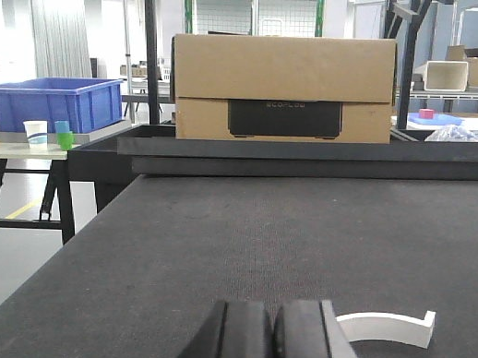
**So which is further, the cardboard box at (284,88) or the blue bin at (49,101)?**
I think the blue bin.

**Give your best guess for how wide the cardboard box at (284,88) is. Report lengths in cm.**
Probably around 20.6 cm.

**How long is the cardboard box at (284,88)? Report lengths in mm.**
Looks like 457 mm.

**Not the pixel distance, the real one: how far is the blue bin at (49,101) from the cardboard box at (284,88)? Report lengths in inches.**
My estimate is 34.2 in.

